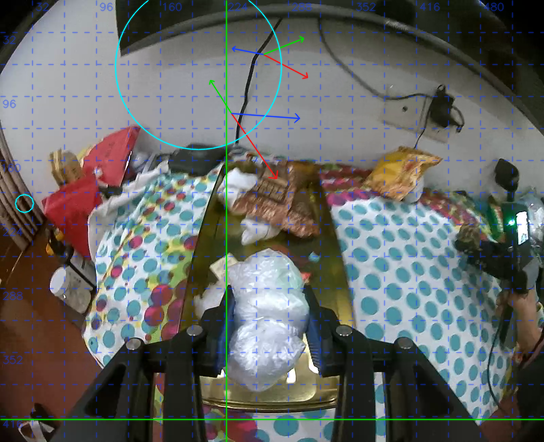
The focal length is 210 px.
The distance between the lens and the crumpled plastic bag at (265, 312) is 97 mm.
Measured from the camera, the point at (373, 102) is 308 mm away.
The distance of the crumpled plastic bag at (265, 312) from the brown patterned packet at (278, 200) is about 183 mm.
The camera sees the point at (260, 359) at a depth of 83 mm.
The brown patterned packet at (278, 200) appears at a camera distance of 260 mm.
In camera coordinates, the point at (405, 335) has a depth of 189 mm.
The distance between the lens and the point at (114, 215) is 343 mm.
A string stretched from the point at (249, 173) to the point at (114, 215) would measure 296 mm.
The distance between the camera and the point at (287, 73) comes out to 309 mm.
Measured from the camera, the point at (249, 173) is 330 mm away.
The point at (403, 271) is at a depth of 249 mm.
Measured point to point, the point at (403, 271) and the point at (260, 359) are 257 mm apart.
